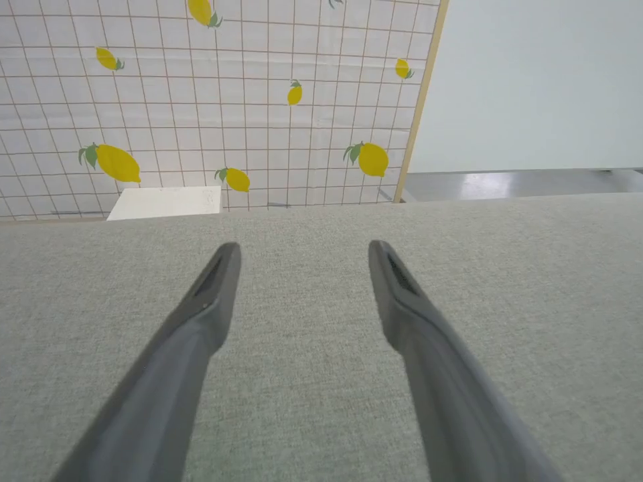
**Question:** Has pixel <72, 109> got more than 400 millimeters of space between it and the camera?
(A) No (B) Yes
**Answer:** B

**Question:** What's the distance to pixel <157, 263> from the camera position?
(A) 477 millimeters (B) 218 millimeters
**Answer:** B

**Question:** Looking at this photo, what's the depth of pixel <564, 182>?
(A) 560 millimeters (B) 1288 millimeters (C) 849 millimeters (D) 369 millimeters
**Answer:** B

